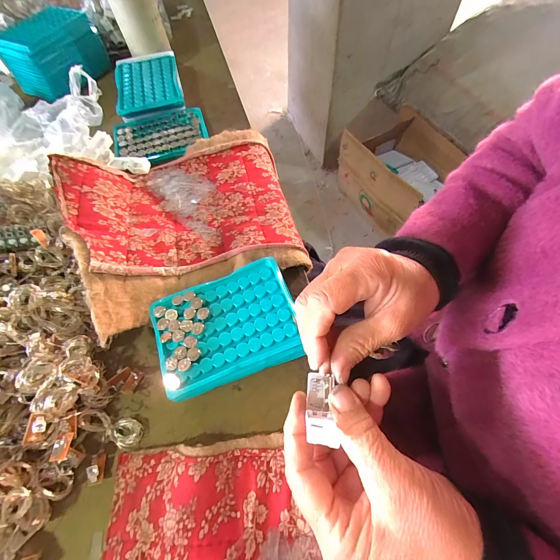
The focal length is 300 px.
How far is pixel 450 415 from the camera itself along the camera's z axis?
28.7cm

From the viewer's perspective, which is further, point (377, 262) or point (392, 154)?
point (392, 154)

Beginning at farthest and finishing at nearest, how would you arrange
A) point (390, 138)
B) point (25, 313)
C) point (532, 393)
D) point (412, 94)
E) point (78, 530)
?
point (390, 138), point (412, 94), point (25, 313), point (78, 530), point (532, 393)

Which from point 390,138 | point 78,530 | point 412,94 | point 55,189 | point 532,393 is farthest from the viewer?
point 390,138

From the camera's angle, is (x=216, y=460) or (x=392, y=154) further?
(x=392, y=154)

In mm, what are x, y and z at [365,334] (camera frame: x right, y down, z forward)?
(61, 39, 214)

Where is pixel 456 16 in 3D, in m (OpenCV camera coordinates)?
(0.555, -0.831, 0.944)

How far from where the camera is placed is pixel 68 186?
335mm

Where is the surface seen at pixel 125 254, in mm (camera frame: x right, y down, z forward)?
(-161, -26, 311)

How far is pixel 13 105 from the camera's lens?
18.91 inches

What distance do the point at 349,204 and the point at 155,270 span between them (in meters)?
1.070

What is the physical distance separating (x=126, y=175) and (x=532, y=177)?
17.36 inches

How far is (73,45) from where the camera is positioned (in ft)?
1.657

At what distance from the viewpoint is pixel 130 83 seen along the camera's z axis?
452 mm

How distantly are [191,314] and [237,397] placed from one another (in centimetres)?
8.8

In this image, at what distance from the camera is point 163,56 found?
1.608 feet

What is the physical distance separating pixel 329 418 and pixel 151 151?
0.412 meters

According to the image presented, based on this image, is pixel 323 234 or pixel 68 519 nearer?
pixel 68 519

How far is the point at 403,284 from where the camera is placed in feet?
0.680

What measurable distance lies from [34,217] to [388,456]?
1.353 feet

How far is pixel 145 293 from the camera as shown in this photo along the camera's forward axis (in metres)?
0.298

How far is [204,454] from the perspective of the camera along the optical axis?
0.777 feet
